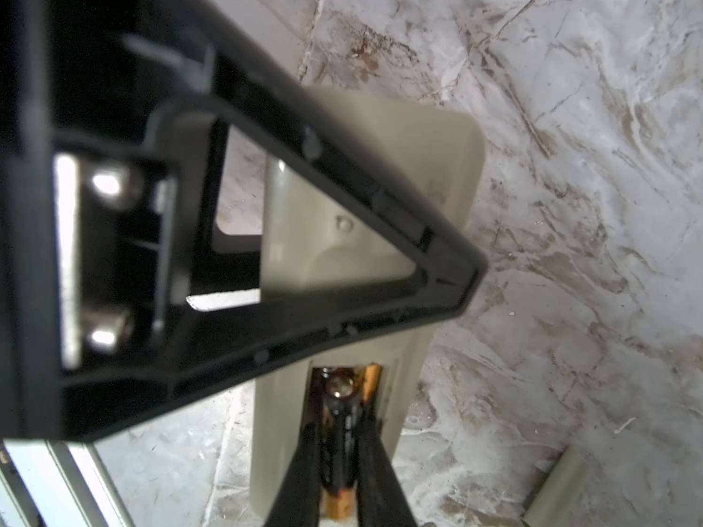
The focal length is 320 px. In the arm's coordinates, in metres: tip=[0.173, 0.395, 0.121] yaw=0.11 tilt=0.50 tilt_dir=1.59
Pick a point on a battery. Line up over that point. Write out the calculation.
Battery: pixel (339, 448)
Where the gripper would land: (334, 439)
Offset right in the image ≈ 0.000 m
Offset up in the image ≈ 0.003 m
Image right, in the arm's axes = (cos(yaw), sin(yaw)) = (cos(0.11), sin(0.11)) = (0.994, 0.110)
Image up, in the arm's axes = (-sin(yaw), cos(yaw)) = (-0.110, 0.994)
Move = offset right × image right + offset up × image up = 0.000 × (0.994, 0.110) + 0.003 × (-0.110, 0.994) = (0.000, 0.003) m
New position = tip + move = (0.173, 0.395) + (0.000, 0.003) = (0.173, 0.398) m
Length of the move = √(0.000² + 0.003²) = 0.003 m
Lined up already (within 0.02 m)? 0.003 < 0.02, so yes
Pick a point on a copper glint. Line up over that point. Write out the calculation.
Copper glint: pixel (370, 378)
Where the gripper would land: (334, 439)
Offset right in the image ≈ 0.009 m
Offset up in the image ≈ 0.020 m
Image right, in the arm's axes = (cos(yaw), sin(yaw)) = (cos(0.11), sin(0.11)) = (0.994, 0.110)
Image up, in the arm's axes = (-sin(yaw), cos(yaw)) = (-0.110, 0.994)
Move = offset right × image right + offset up × image up = 0.009 × (0.994, 0.110) + 0.020 × (-0.110, 0.994) = (0.007, 0.021) m
New position = tip + move = (0.173, 0.395) + (0.007, 0.021) = (0.180, 0.416) m
Length of the move = √(0.007² + 0.021²) = 0.022 m
Lined up already (within 0.02 m)? 0.022 ≥ 0.02, so no
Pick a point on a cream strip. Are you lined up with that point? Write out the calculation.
Cream strip: pixel (553, 492)
Where the gripper would land: (334, 439)
Offset right in the image ≈ 0.147 m
Offset up in the image ≈ -0.091 m
Image right, in the arm's axes = (cos(yaw), sin(yaw)) = (cos(0.11), sin(0.11)) = (0.994, 0.110)
Image up, in the arm's axes = (-sin(yaw), cos(yaw)) = (-0.110, 0.994)
Move = offset right × image right + offset up × image up = 0.147 × (0.994, 0.110) + (-0.091) × (-0.110, 0.994) = (0.156, -0.074) m
New position = tip + move = (0.173, 0.395) + (0.156, -0.074) = (0.329, 0.321) m
Length of the move = √(0.156² + (-0.074)²) = 0.173 m
Lined up (within 0.02 m)? 0.173 ≥ 0.02, so no
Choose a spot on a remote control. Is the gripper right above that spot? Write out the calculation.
Remote control: pixel (431, 141)
Where the gripper would land: (334, 439)
Offset right in the image ≈ 0.018 m
Offset up in the image ≈ 0.071 m
Image right, in the arm's axes = (cos(yaw), sin(yaw)) = (cos(0.11), sin(0.11)) = (0.994, 0.110)
Image up, in the arm's axes = (-sin(yaw), cos(yaw)) = (-0.110, 0.994)
Move = offset right × image right + offset up × image up = 0.018 × (0.994, 0.110) + 0.071 × (-0.110, 0.994) = (0.010, 0.073) m
New position = tip + move = (0.173, 0.395) + (0.010, 0.073) = (0.183, 0.468) m
Length of the move = √(0.010² + 0.073²) = 0.074 m
Lined up (within 0.02 m)? 0.074 ≥ 0.02, so no
